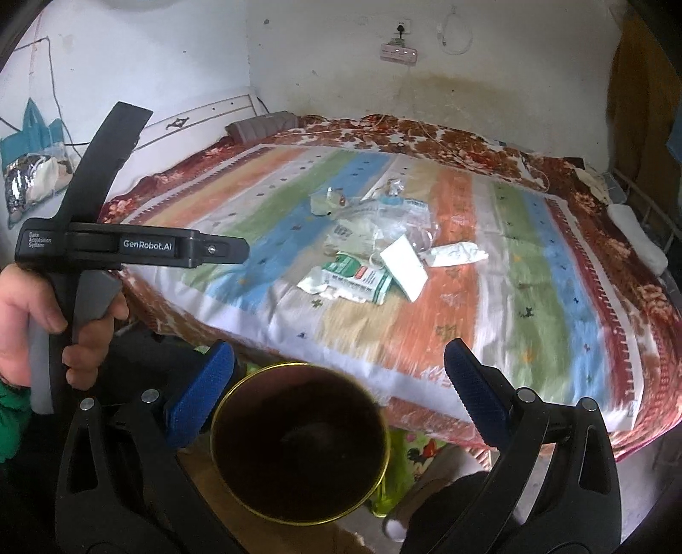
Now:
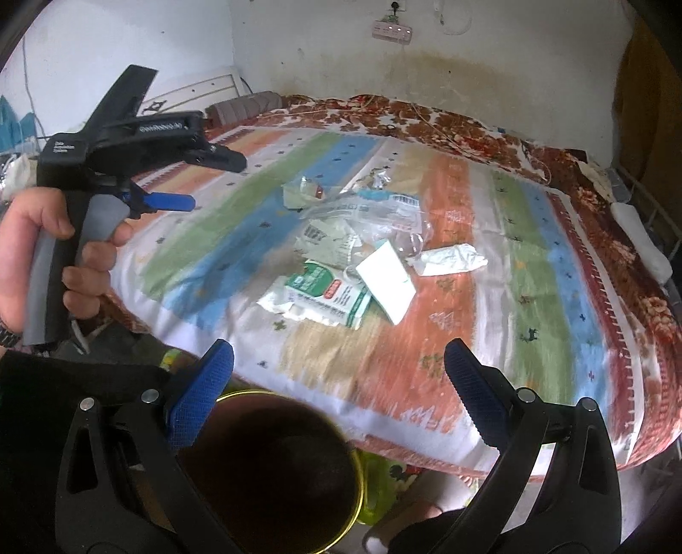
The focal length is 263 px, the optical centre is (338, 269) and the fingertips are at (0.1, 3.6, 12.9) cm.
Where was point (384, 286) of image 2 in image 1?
[402, 269]
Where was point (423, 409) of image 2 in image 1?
[439, 368]
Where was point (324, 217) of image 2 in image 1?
[350, 218]
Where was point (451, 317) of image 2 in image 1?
[458, 297]
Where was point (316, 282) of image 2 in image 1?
[347, 267]
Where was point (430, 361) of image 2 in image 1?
[442, 330]
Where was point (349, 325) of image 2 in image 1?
[375, 300]
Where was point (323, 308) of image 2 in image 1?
[353, 287]
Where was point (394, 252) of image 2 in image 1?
[409, 245]
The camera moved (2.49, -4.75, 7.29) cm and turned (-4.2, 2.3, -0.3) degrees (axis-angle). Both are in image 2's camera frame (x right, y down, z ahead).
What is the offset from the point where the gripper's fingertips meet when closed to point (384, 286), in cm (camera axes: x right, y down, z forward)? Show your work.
In image 1: (402, 269)
Lens distortion: small
With the camera's turn undone = (402, 269) rotated by (4.2, -2.3, 0.3) degrees = (391, 250)
Disparity in y = 250 − 286 = -36 px
Pixels from centre = 250 − 269 = -19 px
Depth = (focal length × move down − pixels from centre × move ahead) ÷ disparity = (263 × (-4.75) − (-19) × 7.29) ÷ (-36) = (-1249.25 − (-138.51)) ÷ (-36) = -1110.74 ÷ (-36) = 30.9 cm
Right of the camera = (x − centre x) × depth ÷ focal length = (384 − 338) × 30.9 ÷ 263 = 5.4 cm
Down from the camera = (y − centre y) × depth ÷ focal length = (286 − 269) × 30.9 ÷ 263 = 2.0 cm
From the fingertips = (right, down, depth) − fingertips = (5.4, 2.0, 30.9) − (0.1, 3.6, 12.9) = (5.3, -1.6, 18.0) cm
Between the fingers? no
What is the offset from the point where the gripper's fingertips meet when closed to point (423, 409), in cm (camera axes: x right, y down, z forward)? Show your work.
In image 1: (439, 368)
Lens distortion: too large to triangulate
Depth ≈ 25.0 cm
Right of the camera ≈ 9.5 cm
Down from the camera ≈ 15.5 cm
From the fingertips = (right, down, depth) − fingertips = (9.5, 15.5, 25.0) − (0.1, 3.6, 12.9) = (9.4, 11.9, 12.1) cm
Between the fingers? no
